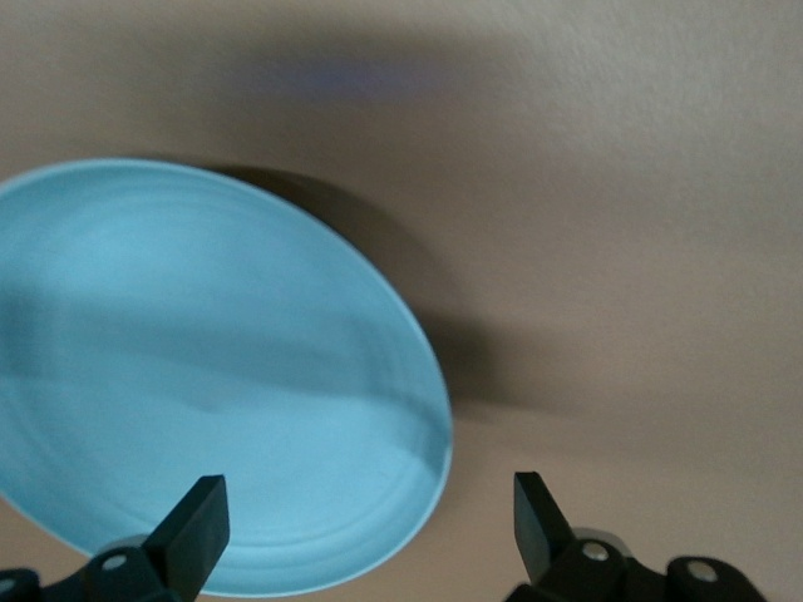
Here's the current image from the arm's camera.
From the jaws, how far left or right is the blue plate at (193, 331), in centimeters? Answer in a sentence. Lining my fingers up with the blue plate at (193, 331) takes a sideways move of 7.1 cm left.
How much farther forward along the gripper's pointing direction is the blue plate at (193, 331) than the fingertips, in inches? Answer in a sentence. The axial distance from the jaws to the blue plate at (193, 331) is 1.2 in.
